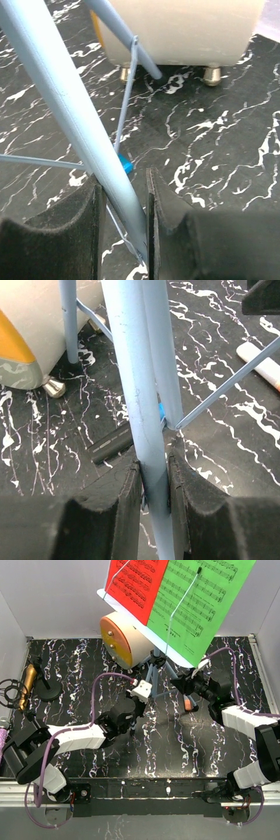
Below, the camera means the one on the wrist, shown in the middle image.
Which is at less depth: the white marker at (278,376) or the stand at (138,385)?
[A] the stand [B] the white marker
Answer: [A]
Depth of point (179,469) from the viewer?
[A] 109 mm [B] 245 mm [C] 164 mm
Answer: [A]
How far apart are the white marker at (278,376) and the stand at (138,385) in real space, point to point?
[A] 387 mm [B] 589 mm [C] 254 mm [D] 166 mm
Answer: [C]
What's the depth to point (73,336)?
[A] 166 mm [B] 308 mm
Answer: [B]
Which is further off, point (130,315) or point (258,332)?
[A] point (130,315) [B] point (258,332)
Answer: [B]
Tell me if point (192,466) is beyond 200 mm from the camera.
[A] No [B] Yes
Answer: [A]
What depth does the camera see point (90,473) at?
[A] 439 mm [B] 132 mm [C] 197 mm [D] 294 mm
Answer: [D]
